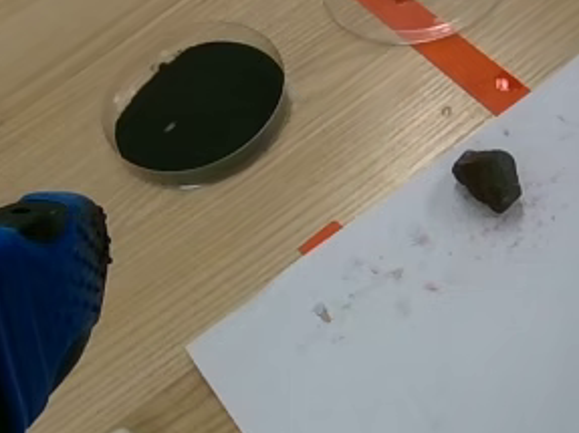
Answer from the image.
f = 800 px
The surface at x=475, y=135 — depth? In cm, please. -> ~33.2 cm
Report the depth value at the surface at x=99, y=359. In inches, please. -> ~12.6 in
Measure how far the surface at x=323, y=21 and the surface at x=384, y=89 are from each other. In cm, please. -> ~5.6 cm
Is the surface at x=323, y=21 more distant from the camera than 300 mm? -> yes
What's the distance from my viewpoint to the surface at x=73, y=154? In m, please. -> ~0.383 m
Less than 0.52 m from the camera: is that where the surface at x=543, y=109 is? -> yes
